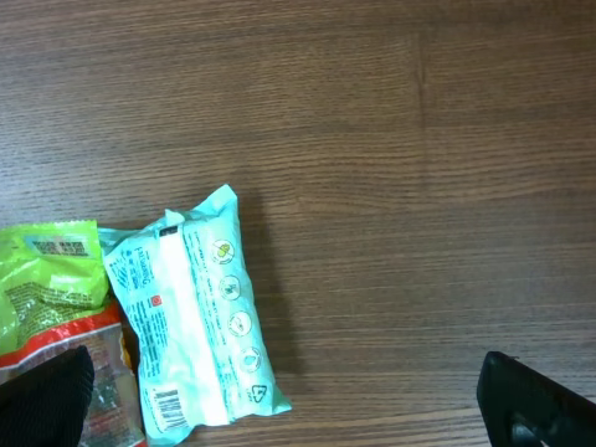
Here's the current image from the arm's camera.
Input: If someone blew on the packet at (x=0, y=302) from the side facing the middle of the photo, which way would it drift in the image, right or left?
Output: left
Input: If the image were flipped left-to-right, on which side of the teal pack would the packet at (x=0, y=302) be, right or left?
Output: right
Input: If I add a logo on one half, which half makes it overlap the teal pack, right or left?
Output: left
